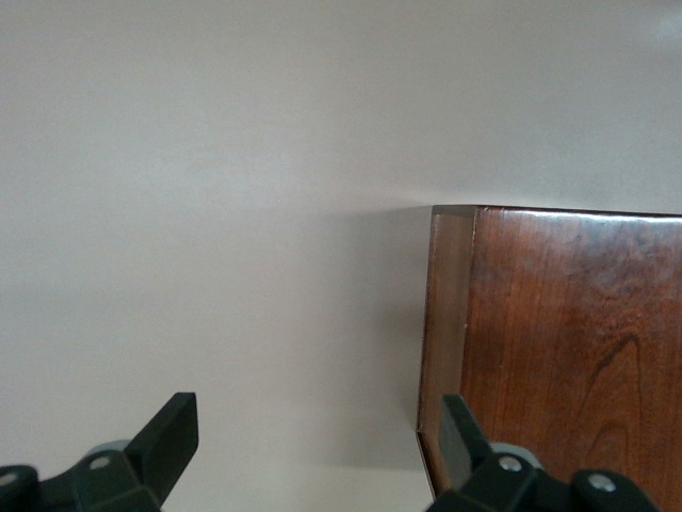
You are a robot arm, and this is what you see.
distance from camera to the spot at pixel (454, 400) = 143 millimeters
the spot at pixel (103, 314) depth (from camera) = 615 millimeters
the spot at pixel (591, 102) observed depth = 563 millimeters
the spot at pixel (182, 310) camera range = 611 millimeters
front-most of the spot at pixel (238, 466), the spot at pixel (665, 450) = the spot at pixel (665, 450)
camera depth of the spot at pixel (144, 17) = 562 millimeters
